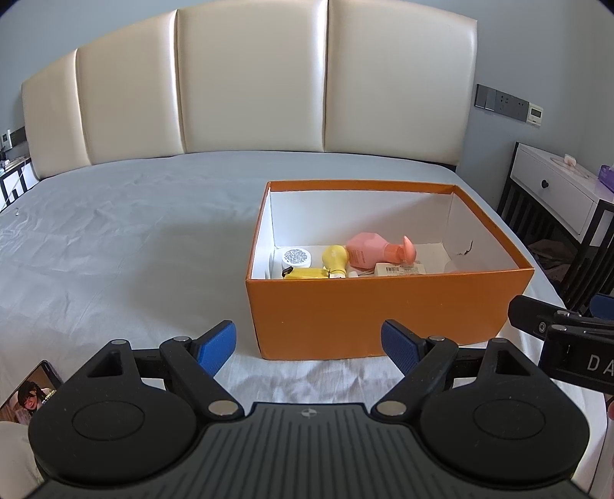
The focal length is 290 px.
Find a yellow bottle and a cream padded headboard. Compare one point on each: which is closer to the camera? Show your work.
Yellow bottle: pixel (335, 255), depth ≈ 39.3 cm
Cream padded headboard: pixel (363, 76), depth ≈ 70.2 cm
Comparison: 39.3 < 70.2
Answer: yellow bottle
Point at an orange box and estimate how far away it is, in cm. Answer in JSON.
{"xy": [314, 318], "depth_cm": 25.6}
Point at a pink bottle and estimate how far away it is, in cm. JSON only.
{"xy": [367, 248], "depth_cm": 38.5}
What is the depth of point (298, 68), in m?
0.703
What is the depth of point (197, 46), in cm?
65.1
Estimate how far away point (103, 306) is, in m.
0.343
